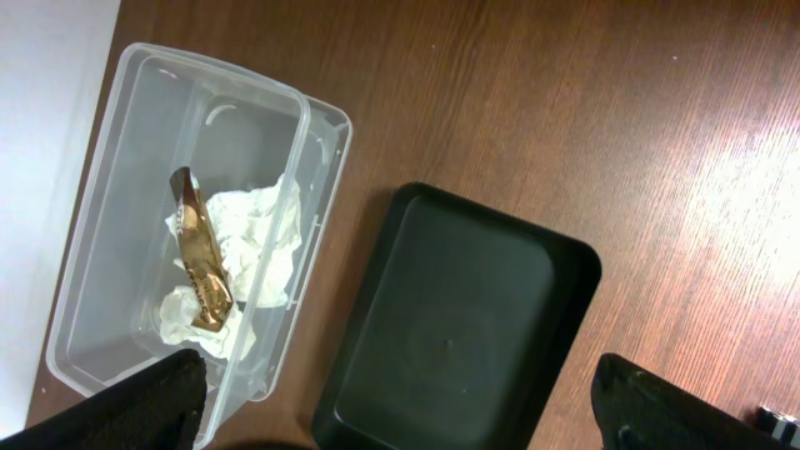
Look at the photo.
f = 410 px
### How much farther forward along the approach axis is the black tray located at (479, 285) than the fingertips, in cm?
25.4 centimeters

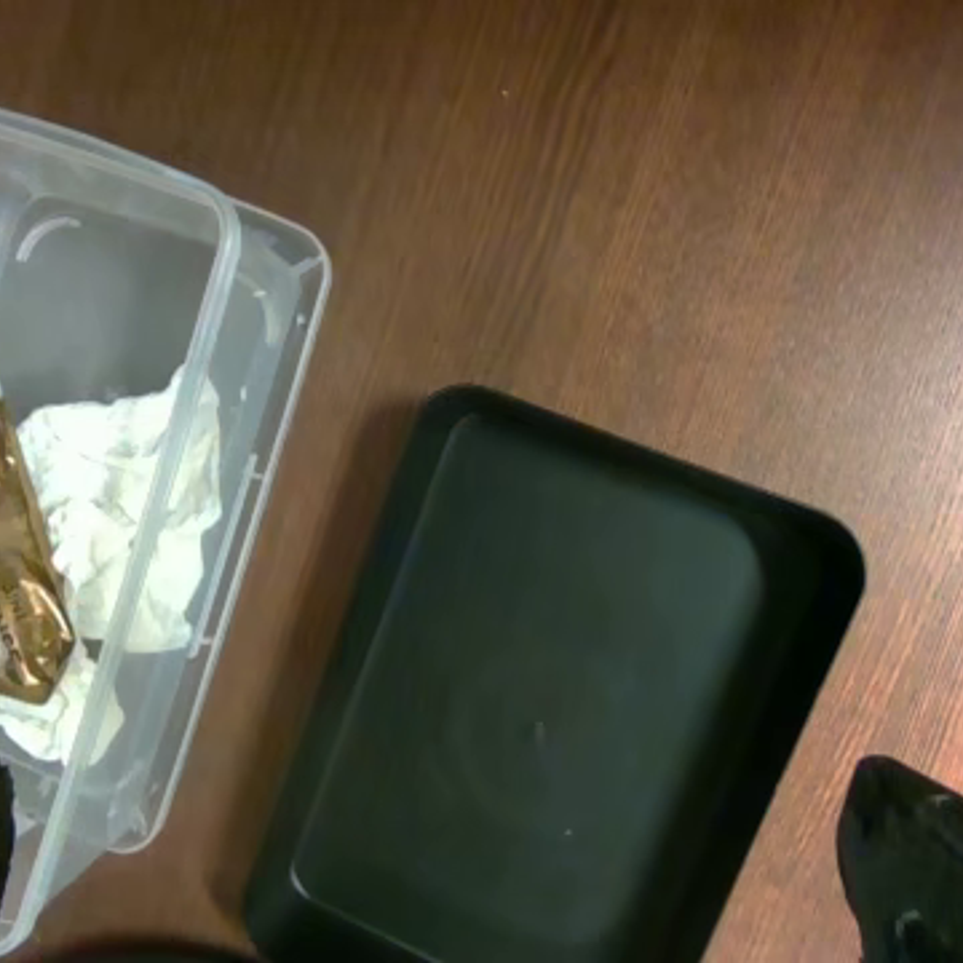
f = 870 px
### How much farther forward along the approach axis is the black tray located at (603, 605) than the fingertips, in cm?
25.5 centimeters

